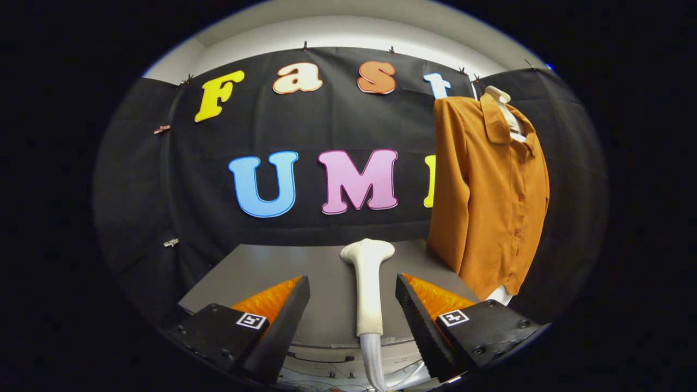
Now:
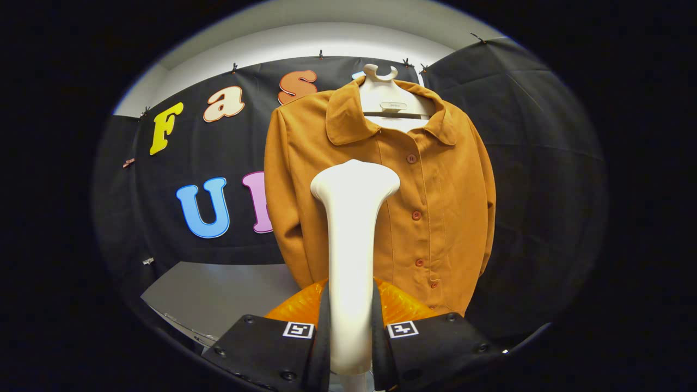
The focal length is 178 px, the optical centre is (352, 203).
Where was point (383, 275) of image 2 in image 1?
[498, 241]
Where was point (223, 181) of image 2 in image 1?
[295, 155]
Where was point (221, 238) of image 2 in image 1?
[279, 218]
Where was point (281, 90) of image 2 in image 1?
[360, 76]
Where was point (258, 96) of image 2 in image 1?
[336, 77]
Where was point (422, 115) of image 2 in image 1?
[519, 132]
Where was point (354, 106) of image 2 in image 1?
[503, 120]
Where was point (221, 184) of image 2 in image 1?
[292, 158]
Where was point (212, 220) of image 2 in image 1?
[273, 197]
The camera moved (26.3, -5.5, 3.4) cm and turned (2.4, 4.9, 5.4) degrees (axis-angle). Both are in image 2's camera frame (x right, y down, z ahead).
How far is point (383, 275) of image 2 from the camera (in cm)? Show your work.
Match in image 1: (498, 241)
Lens distortion: too large to triangulate
Depth by eye: about 27.4 cm
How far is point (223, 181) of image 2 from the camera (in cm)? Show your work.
Match in image 1: (295, 155)
Lens distortion: too large to triangulate
Depth by eye: about 64.2 cm
